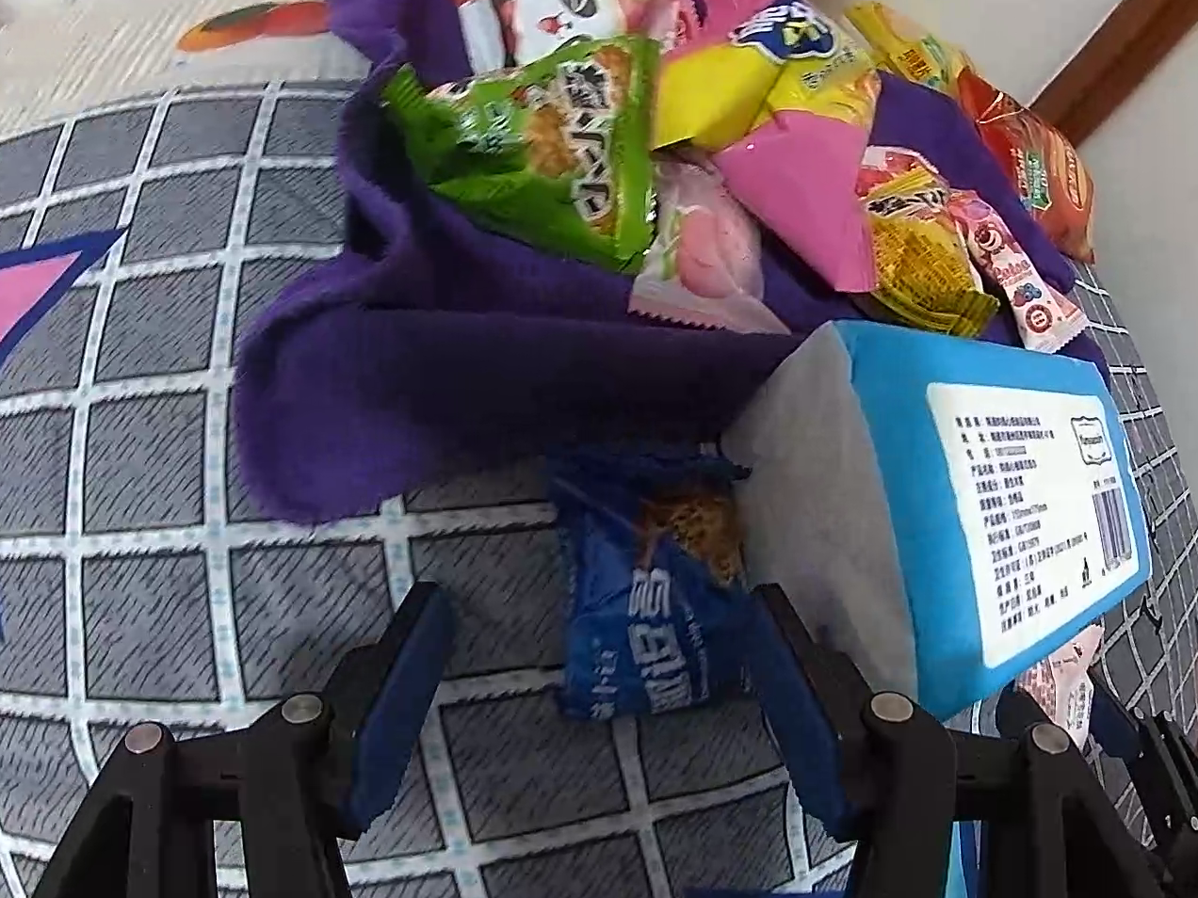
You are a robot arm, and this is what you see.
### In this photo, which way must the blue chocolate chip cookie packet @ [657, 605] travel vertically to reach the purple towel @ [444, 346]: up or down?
up

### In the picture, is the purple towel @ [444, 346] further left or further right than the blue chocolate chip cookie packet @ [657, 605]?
left

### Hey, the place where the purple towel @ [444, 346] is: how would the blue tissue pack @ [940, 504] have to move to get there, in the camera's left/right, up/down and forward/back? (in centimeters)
9.7 cm left, 3.0 cm up, 0.4 cm forward

